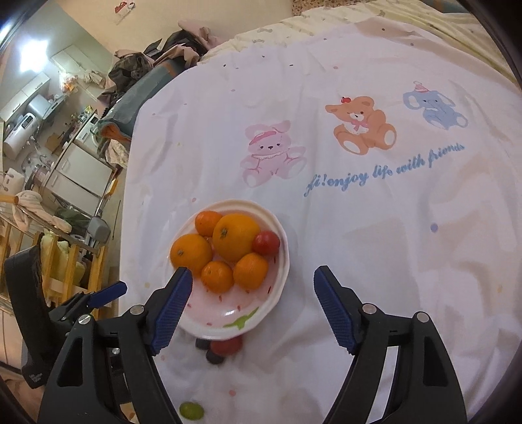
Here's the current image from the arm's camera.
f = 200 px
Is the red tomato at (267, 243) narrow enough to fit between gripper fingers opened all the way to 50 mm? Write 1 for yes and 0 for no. 1
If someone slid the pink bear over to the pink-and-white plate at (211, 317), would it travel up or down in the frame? down
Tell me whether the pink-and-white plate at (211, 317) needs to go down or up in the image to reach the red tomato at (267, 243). up
